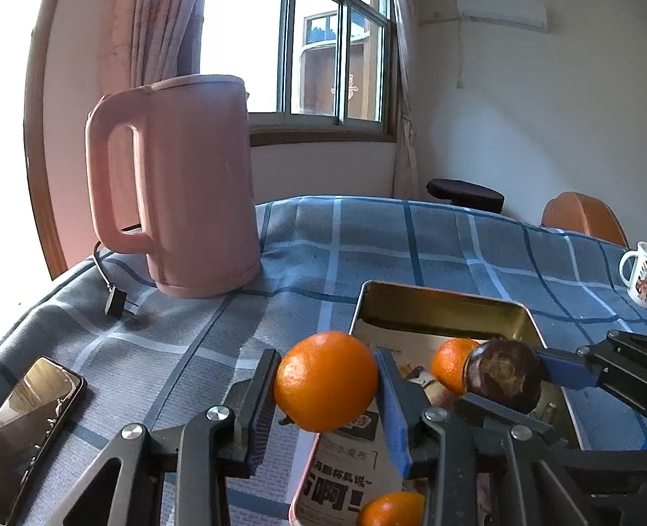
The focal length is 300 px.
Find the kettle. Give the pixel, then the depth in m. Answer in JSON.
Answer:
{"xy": [177, 181], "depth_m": 0.248}

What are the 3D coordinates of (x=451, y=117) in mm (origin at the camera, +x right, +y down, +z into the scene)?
(1114, -1288, 2191)

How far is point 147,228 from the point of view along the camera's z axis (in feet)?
0.87

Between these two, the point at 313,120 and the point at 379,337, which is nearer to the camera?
the point at 379,337

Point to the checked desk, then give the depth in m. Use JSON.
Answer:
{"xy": [321, 248], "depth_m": 0.382}

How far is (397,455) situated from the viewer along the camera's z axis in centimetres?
6.8

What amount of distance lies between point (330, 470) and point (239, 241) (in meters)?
0.24

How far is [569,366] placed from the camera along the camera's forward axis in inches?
3.97

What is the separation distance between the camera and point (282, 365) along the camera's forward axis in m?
0.10

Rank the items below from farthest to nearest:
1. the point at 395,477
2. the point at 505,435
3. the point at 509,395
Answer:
1. the point at 395,477
2. the point at 509,395
3. the point at 505,435

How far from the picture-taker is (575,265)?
36.6cm

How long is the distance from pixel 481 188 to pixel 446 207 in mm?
2018

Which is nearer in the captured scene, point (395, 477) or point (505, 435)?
point (505, 435)

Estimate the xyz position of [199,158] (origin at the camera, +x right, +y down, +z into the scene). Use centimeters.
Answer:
(-11.7, -10.1, 25.1)

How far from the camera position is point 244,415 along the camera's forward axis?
0.245ft

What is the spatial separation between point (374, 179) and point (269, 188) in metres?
1.10

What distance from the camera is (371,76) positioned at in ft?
6.57

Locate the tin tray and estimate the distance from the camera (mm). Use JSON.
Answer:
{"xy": [446, 294], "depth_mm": 230}

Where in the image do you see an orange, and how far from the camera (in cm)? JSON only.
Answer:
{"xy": [326, 381], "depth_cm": 9.0}

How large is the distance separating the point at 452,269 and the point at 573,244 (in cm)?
28.1

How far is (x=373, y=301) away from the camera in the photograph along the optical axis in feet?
0.82
